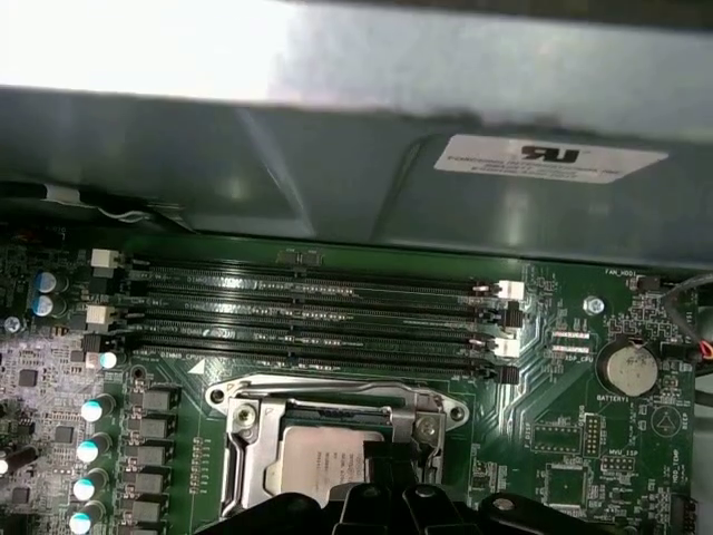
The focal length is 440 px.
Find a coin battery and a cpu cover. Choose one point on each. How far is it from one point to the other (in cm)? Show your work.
Coin battery: pixel (626, 369), depth ~ 16.9 cm
Cpu cover: pixel (247, 445), depth ~ 16.7 cm
Offset in the image plane ~ 14.9 cm
Depth offset = 16.9 - 16.7 = 0.2 cm
Total distance = sqrt(offset in the image plane**2 + depth offset**2) = sqrt(14.9**2 + 0.2**2) = 14.9 cm
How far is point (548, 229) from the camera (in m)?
0.117
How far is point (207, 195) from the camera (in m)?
0.124
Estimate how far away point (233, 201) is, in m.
0.129
